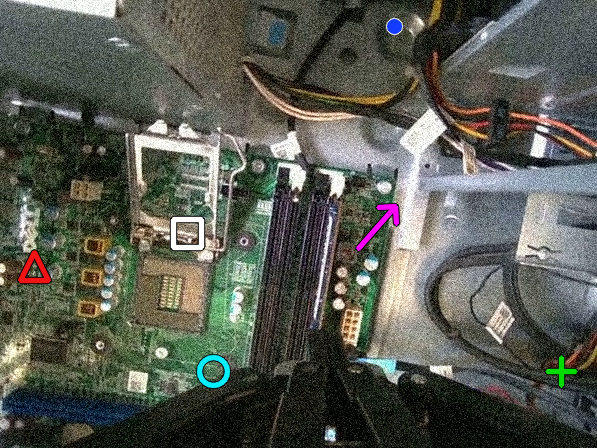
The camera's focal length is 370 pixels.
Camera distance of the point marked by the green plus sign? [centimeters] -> 19.9 centimetres
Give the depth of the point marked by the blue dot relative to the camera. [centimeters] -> 21.0 centimetres
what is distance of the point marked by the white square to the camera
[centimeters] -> 20.4 centimetres
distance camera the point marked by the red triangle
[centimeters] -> 21.1 centimetres
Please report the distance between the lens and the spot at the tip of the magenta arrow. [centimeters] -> 22.0 centimetres
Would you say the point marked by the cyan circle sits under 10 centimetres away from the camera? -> no
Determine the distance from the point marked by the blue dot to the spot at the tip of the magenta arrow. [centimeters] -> 10.4 centimetres
